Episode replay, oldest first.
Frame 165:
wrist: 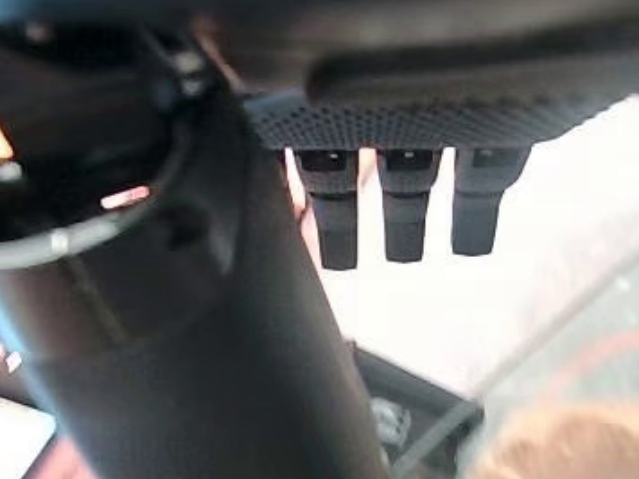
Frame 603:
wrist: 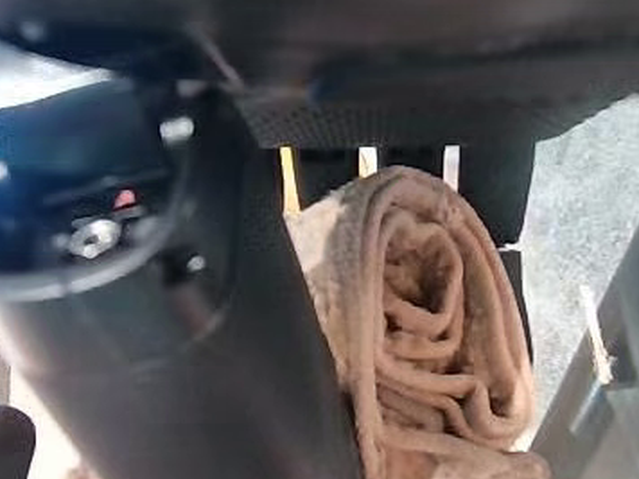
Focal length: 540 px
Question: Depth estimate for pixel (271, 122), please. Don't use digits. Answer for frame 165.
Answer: three inches

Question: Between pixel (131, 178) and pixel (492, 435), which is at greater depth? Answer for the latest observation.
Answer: pixel (492, 435)

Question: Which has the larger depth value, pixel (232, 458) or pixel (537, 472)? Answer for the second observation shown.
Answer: pixel (537, 472)

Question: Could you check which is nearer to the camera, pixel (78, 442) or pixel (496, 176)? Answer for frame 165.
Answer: pixel (78, 442)

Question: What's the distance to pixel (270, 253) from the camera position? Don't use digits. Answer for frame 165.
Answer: two inches

